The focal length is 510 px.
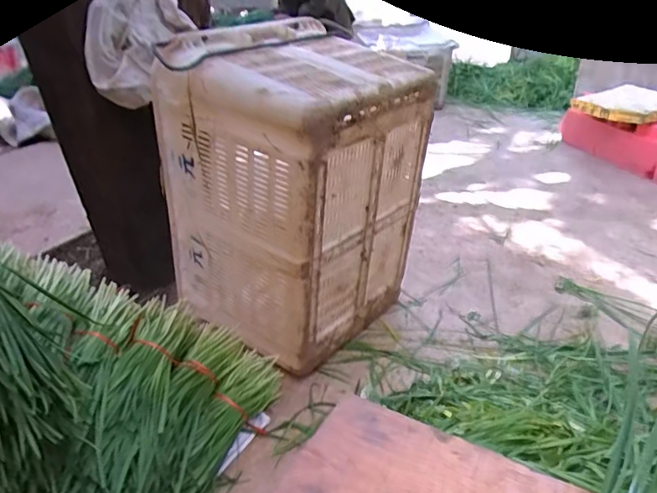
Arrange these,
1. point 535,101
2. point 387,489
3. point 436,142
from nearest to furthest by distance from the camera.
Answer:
point 387,489
point 436,142
point 535,101

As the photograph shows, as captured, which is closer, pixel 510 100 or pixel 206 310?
pixel 206 310

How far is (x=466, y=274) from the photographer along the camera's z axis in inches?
51.99

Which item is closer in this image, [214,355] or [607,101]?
[214,355]

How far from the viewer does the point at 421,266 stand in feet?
4.451

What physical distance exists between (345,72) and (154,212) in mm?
677

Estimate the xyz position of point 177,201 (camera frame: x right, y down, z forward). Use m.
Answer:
(-0.302, -0.089, 1.008)

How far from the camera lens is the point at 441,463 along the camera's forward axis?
54.0cm

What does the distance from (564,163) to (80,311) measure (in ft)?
5.384

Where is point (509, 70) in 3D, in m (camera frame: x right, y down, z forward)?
(0.855, -0.835, 2.393)

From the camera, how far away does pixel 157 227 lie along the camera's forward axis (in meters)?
1.317

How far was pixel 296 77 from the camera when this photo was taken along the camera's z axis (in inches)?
31.61

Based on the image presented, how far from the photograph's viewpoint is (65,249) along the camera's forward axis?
5.141ft

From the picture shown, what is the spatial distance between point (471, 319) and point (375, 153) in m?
0.500

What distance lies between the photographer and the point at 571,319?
1.134 m

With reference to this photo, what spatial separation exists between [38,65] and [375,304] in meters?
0.927

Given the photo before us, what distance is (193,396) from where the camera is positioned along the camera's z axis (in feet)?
2.887

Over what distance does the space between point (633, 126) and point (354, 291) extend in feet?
4.295

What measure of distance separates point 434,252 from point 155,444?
35.20 inches

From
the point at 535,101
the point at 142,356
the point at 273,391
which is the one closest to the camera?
the point at 142,356

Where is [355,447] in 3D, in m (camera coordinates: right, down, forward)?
(0.030, 0.224, 0.565)

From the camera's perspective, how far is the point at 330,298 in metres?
0.989

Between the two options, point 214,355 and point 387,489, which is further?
point 214,355
